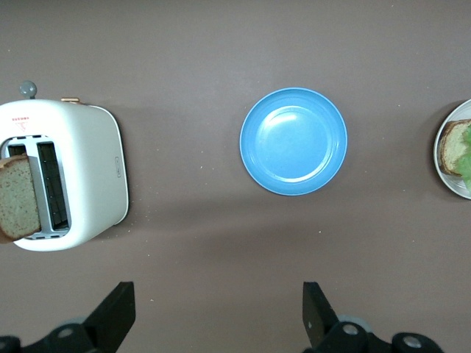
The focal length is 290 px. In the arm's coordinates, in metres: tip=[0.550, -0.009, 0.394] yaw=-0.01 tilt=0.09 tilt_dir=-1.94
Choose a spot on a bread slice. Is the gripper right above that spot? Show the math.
Bread slice: at (20, 223)
Spot straight below the gripper: (239, 175)
Offset right in the picture ~ -0.288 m
Offset up in the picture ~ -0.029 m
Picture right, in the arm's axes = (cos(yaw), sin(yaw)) = (cos(-0.01), sin(-0.01)) = (1.000, -0.010)
Picture up, in the arm's axes = (-sin(yaw), cos(yaw)) = (0.010, 1.000)
Move = offset right * picture right + offset up * picture up = -0.288 * (1.000, -0.010) + (-0.029) * (0.010, 1.000) = (-0.288, -0.026) m
Target = tip + move = (0.550, -0.009) + (-0.288, -0.026) = (0.262, -0.035) m
Length of the move = sqrt((-0.288)**2 + (-0.026)**2) = 0.289 m
Lined up (within 0.02 m)? 0.289 >= 0.02, so no
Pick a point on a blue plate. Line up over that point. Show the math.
Blue plate: at (293, 134)
Spot straight below the gripper: (239, 175)
Offset right in the picture ~ 0.104 m
Offset up in the picture ~ 0.079 m
Picture right, in the arm's axes = (cos(yaw), sin(yaw)) = (cos(-0.01), sin(-0.01)) = (1.000, -0.010)
Picture up, in the arm's axes = (-sin(yaw), cos(yaw)) = (0.010, 1.000)
Move = offset right * picture right + offset up * picture up = 0.104 * (1.000, -0.010) + 0.079 * (0.010, 1.000) = (0.105, 0.078) m
Target = tip + move = (0.550, -0.009) + (0.105, 0.078) = (0.655, 0.069) m
Length of the move = sqrt(0.105**2 + 0.078**2) = 0.131 m
Lined up already (within 0.02 m)? 0.131 >= 0.02, so no
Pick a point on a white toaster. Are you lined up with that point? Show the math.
White toaster: at (69, 140)
Spot straight below the gripper: (239, 175)
Offset right in the picture ~ -0.233 m
Offset up in the picture ~ 0.080 m
Picture right, in the arm's axes = (cos(yaw), sin(yaw)) = (cos(-0.01), sin(-0.01)) = (1.000, -0.010)
Picture up, in the arm's axes = (-sin(yaw), cos(yaw)) = (0.010, 1.000)
Move = offset right * picture right + offset up * picture up = -0.233 * (1.000, -0.010) + 0.080 * (0.010, 1.000) = (-0.232, 0.082) m
Target = tip + move = (0.550, -0.009) + (-0.232, 0.082) = (0.318, 0.073) m
Length of the move = sqrt((-0.232)**2 + 0.082**2) = 0.246 m
Lined up (within 0.02 m)? 0.246 >= 0.02, so no
